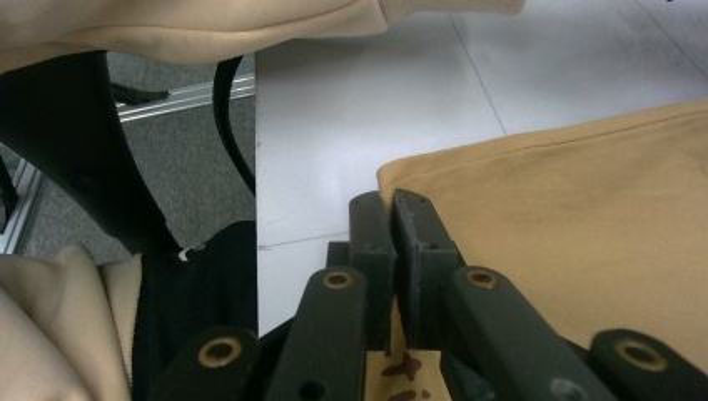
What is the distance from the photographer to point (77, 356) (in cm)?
18.7

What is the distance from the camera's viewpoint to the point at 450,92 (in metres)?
0.167

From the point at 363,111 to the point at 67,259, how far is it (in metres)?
0.244

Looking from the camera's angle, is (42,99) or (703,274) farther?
(42,99)

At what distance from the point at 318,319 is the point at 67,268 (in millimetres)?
270

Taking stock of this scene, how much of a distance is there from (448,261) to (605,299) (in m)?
0.053

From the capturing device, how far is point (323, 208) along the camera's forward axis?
14.4cm

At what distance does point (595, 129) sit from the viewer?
137 mm

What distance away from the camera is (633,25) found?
0.177 meters

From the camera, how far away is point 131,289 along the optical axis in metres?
0.238

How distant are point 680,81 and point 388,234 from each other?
0.540 feet

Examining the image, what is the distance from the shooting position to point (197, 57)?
16.1cm

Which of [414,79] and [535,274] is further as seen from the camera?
[414,79]

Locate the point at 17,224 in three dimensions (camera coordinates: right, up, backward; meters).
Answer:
(-0.838, -0.059, -0.901)

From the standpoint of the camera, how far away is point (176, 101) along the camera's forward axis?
105.8 centimetres

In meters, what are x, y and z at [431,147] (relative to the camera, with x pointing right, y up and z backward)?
(0.033, 0.023, -0.153)

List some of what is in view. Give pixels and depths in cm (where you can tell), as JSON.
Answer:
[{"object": "trousers", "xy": [568, 218], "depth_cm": 11.6}, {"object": "black cable", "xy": [226, 129]}, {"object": "cream sleeve", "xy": [209, 25], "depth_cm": 15.0}]
